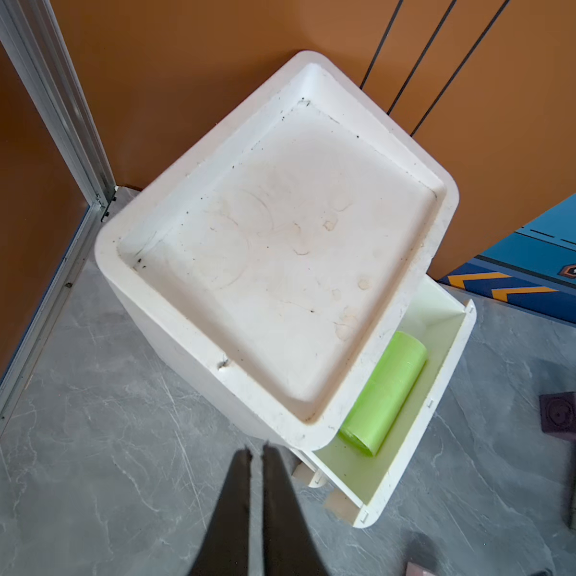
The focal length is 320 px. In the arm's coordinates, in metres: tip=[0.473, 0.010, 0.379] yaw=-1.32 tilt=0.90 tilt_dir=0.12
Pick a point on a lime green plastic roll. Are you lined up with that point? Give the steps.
Lime green plastic roll: at (369, 421)
Where the gripper would land if lowered vertically: (217, 443)
Error right in the picture ≈ 0.155 m
Error up in the picture ≈ 0.020 m
Picture right, in the arm's axes = (cos(yaw), sin(yaw)) = (cos(-1.32), sin(-1.32)) = (0.248, -0.969)
Picture up, in the arm's axes = (-sin(yaw), cos(yaw)) = (0.969, 0.248)
Move = error right × picture right + error up × picture up = 0.155 × (0.248, -0.969) + 0.020 × (0.969, 0.248) = (0.058, -0.145) m
Target = tip + move = (0.473, 0.010) + (0.058, -0.145) = (0.531, -0.135) m
Length of the move = √(0.058² + (-0.145)²) = 0.156 m
Lined up (within 0.02 m)? 0.156 ≥ 0.02, so no
